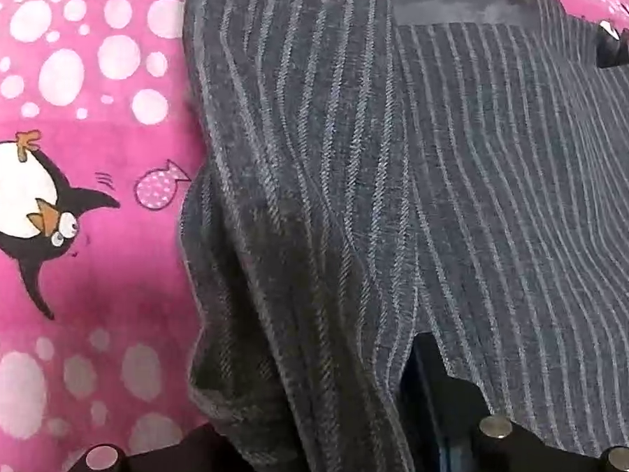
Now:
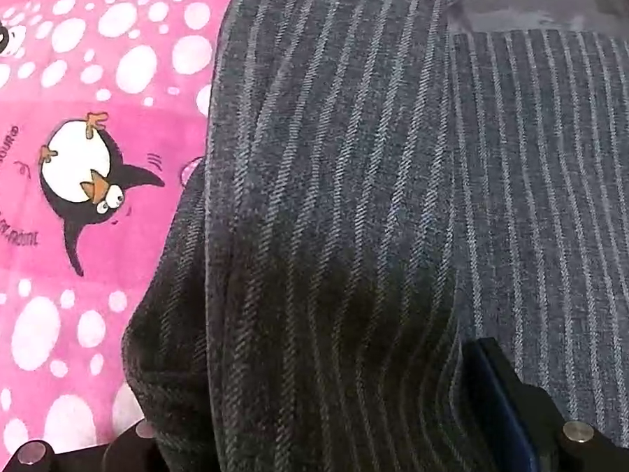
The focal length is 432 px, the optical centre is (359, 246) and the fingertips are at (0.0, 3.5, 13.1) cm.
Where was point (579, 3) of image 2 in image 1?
out of view
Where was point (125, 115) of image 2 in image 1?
[59, 130]
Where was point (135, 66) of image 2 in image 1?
[59, 74]
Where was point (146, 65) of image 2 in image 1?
[72, 71]
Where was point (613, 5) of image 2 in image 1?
out of view
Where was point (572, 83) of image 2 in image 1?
[490, 73]
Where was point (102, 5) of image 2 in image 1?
[11, 5]
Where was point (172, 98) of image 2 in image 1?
[106, 107]
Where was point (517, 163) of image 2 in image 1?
[449, 149]
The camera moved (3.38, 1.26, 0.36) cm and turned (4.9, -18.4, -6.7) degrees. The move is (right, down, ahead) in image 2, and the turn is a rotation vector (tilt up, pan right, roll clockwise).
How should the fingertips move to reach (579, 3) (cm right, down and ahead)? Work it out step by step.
Same point in image 1: out of view, so can't triangulate
Depth by eye ≈ 16.0 cm
Right of the camera ≈ 10.4 cm
Down from the camera ≈ -11.4 cm
Offset = (right, down, depth) − fingertips = (10.4, -11.4, 16.0) − (0.0, 3.5, 13.1) = (10.4, -14.9, 2.9) cm
Is that point where the fingertips would close? no
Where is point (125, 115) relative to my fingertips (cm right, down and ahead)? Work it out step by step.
Same point in image 1: (59, 130)
Lens distortion: too large to triangulate
Depth by eye ≈ 13.9 cm
Right of the camera ≈ -8.8 cm
Down from the camera ≈ -4.9 cm
Offset = (right, down, depth) − fingertips = (-8.8, -4.9, 13.9) − (0.0, 3.5, 13.1) = (-8.8, -8.4, 0.8) cm
Is that point where the fingertips would close? no
